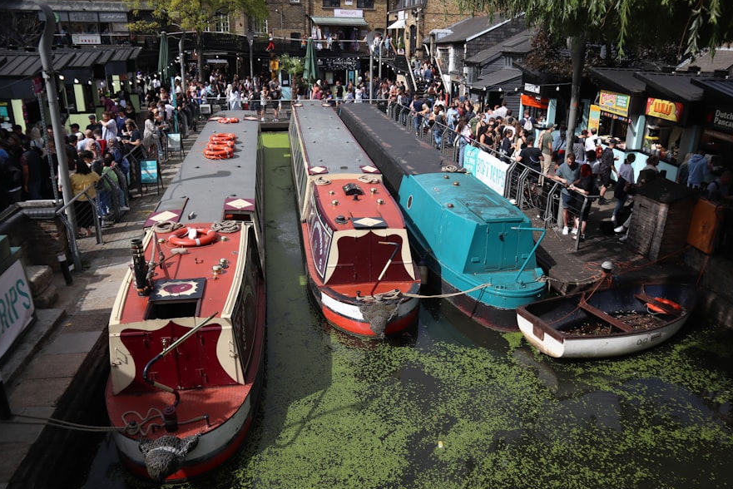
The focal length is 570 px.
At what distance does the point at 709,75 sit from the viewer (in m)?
17.5

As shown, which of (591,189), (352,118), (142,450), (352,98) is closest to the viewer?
(142,450)

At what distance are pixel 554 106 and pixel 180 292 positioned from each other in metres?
19.9

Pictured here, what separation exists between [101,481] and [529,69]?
20449 millimetres

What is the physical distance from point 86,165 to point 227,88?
64.7 feet

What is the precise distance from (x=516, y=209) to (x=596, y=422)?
4785 millimetres

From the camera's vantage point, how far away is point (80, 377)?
8.58 metres

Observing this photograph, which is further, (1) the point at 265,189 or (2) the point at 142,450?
(1) the point at 265,189

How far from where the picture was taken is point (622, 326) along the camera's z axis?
10.5 metres

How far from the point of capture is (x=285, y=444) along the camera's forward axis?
8415 millimetres

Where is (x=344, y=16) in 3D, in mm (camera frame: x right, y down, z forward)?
(-2029, -20928, 52363)

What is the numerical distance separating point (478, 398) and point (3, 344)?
24.3ft

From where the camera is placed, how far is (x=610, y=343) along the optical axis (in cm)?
1015

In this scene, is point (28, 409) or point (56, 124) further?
point (56, 124)

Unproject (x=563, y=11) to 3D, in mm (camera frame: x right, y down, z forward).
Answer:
(3513, -4152, 10040)

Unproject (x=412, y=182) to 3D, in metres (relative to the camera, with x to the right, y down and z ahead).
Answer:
(1.20, -1.61, 14.72)

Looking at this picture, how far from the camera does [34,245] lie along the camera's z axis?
11429mm

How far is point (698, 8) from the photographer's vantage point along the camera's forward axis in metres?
7.26

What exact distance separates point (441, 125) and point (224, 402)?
17385 millimetres

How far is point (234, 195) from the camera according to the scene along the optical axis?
12719mm

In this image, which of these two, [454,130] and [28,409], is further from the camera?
[454,130]

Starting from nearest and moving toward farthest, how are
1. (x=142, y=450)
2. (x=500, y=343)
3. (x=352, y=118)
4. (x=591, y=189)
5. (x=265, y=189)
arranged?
(x=142, y=450) < (x=500, y=343) < (x=591, y=189) < (x=265, y=189) < (x=352, y=118)

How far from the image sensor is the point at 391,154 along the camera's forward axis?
58.1 feet
